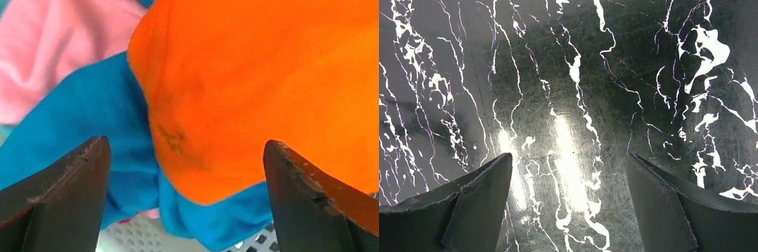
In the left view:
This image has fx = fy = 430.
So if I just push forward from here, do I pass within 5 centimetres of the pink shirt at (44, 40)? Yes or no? No.
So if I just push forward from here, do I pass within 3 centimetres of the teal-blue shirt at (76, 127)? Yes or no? No.
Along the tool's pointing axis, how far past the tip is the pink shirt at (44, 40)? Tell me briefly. Around 7.1 centimetres to go.
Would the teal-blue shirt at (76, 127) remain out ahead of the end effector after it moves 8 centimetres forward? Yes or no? No.
